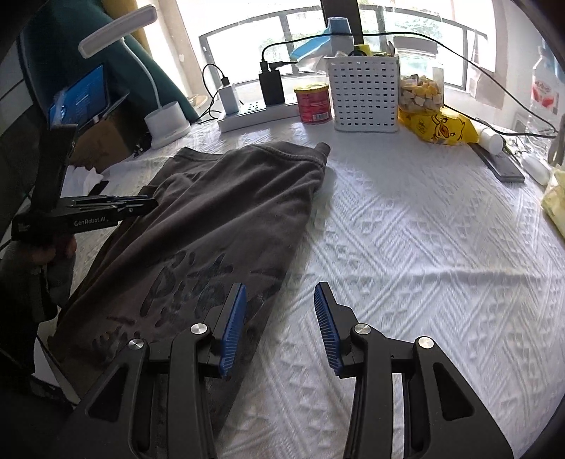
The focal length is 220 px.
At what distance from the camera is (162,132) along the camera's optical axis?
41.7 centimetres

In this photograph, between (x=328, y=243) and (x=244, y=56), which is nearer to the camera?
(x=328, y=243)

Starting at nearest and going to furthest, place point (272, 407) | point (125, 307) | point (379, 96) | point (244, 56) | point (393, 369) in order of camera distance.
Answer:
point (393, 369) → point (272, 407) → point (125, 307) → point (379, 96) → point (244, 56)

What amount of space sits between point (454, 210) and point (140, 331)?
0.952 feet

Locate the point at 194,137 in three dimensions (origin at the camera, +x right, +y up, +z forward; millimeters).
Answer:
(-174, 192, 393)

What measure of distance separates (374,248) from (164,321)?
169mm

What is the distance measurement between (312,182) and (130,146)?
0.507 metres

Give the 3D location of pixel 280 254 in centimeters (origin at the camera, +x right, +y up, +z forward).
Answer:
(0.1, -1.7, 15.2)

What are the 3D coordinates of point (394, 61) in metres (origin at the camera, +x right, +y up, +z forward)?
(0.142, 0.207, 0.178)

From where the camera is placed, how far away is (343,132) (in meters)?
0.282

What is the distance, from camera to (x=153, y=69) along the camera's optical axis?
31.7 centimetres

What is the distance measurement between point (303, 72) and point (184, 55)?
1.065 meters

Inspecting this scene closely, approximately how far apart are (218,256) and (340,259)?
0.093 meters

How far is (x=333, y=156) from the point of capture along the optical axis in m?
0.246

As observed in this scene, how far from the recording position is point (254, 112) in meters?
0.345

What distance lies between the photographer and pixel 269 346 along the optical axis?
12.9cm

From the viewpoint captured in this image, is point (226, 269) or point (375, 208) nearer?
point (226, 269)

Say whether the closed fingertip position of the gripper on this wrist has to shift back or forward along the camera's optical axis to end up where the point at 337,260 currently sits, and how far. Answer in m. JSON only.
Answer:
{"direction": "forward", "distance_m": 0.030}

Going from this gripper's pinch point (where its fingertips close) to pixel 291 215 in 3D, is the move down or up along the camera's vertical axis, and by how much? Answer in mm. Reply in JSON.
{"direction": "up", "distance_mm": 49}

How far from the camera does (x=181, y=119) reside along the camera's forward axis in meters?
0.427

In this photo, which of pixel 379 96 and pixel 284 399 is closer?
pixel 284 399

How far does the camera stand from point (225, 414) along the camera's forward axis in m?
0.096

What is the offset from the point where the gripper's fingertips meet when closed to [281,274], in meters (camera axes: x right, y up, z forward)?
(0.001, 0.007, 0.016)

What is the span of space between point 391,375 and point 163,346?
0.083 meters

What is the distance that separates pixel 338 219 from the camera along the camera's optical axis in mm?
184

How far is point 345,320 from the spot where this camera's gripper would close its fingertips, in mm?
53

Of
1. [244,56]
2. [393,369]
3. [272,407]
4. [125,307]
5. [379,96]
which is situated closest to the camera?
[393,369]
